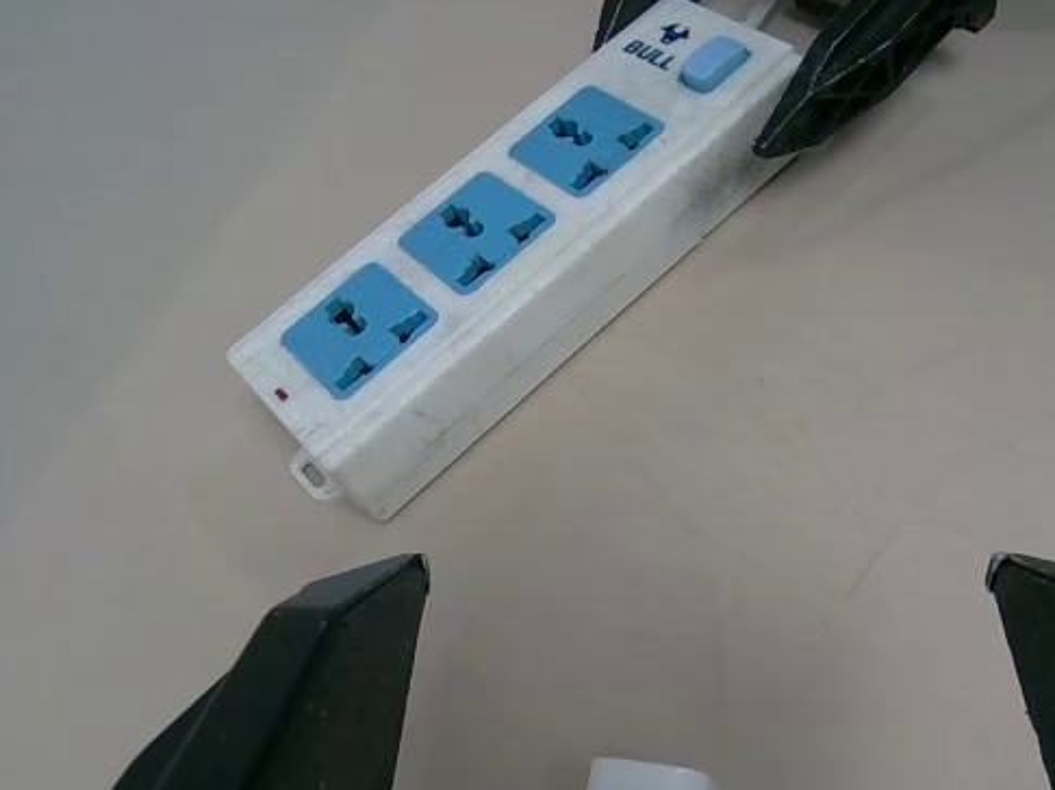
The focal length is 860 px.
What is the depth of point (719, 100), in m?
0.23
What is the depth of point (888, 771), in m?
0.17
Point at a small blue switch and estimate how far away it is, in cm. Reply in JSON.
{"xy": [708, 66], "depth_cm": 23.3}
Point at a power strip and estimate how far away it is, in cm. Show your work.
Pixel: (435, 326)
Edge pixels: (299, 442), (775, 39)
Size in pixels = sqrt((775 - 299)^2 + (442 - 39)^2) = 624 px
Physical size ≈ 16.9 cm
Distance = focal length * physical size / size in pixels = 860 * 16.9 / 624 = 23.3 cm
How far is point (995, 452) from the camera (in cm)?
19.9
